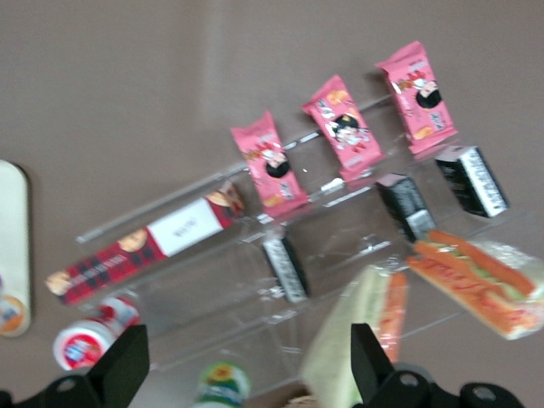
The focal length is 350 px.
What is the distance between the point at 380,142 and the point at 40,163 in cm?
48.9

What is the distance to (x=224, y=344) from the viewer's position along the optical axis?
53.2 centimetres

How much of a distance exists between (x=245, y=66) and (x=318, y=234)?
256mm

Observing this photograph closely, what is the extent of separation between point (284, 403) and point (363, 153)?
0.403 metres

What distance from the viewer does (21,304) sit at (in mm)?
530

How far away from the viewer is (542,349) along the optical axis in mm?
519

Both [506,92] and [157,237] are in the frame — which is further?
[506,92]

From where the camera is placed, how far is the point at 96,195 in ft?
1.671

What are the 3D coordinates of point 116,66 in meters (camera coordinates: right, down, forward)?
(-0.216, -0.191, 0.484)

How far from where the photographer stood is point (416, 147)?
432mm

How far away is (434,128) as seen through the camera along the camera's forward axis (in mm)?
419

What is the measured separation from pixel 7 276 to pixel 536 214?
31.06 inches

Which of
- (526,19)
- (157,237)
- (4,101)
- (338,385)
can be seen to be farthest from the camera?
(4,101)

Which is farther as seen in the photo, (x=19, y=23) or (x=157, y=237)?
(x=19, y=23)

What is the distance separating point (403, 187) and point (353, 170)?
0.089 metres

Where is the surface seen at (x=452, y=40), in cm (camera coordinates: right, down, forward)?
(24.2, -22.0, 46.5)

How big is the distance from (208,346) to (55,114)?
407mm

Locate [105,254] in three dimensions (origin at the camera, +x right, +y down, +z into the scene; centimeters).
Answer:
(-19.4, 5.9, 40.5)

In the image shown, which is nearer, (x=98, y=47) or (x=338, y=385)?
(x=338, y=385)

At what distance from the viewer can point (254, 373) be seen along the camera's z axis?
537mm

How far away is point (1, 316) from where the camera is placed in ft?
1.636

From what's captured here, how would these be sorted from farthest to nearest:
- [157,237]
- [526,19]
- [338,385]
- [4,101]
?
[4,101], [526,19], [157,237], [338,385]

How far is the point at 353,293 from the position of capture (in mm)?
335
